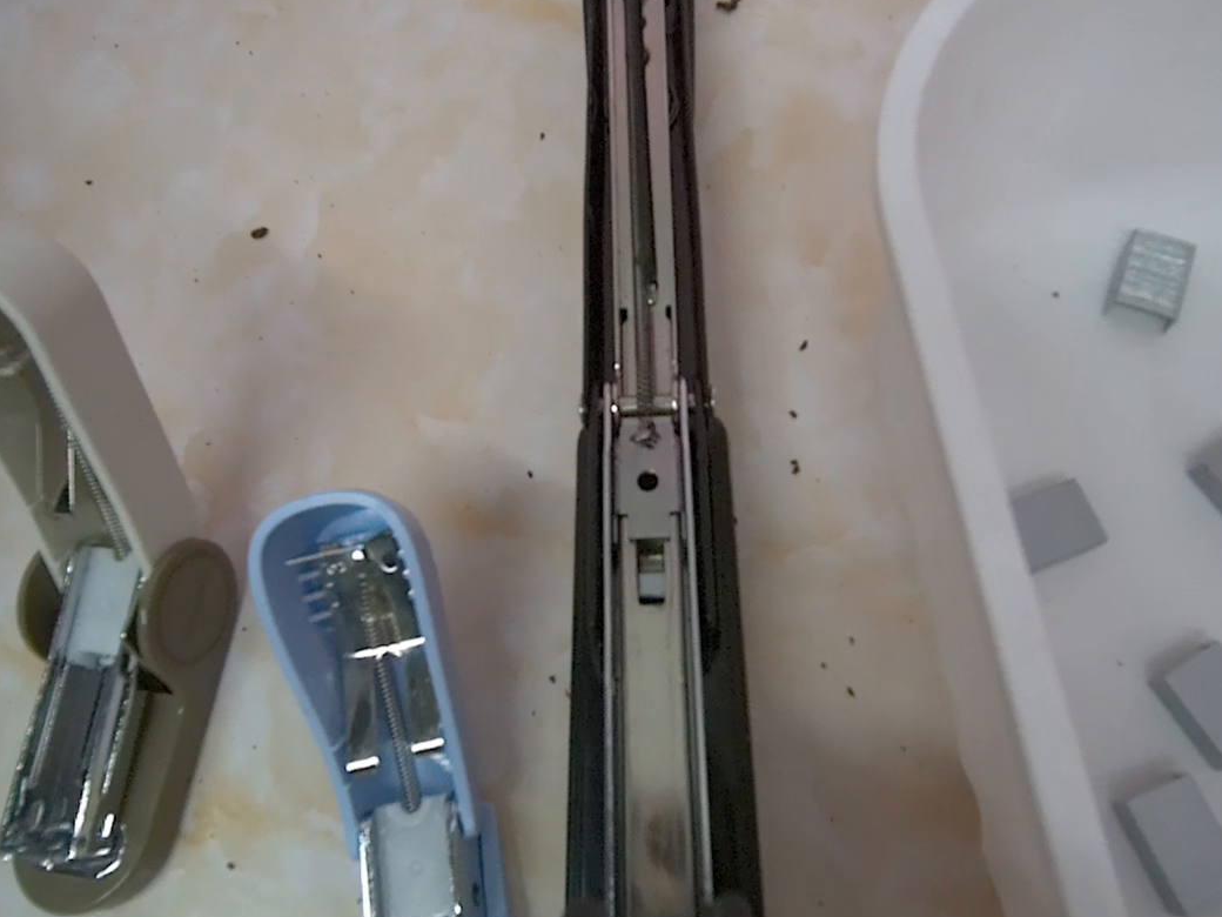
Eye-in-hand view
### What gripper opening do I need for the small grey staple block at (1176, 837), in cm? Answer in JSON.
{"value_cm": 1.5}

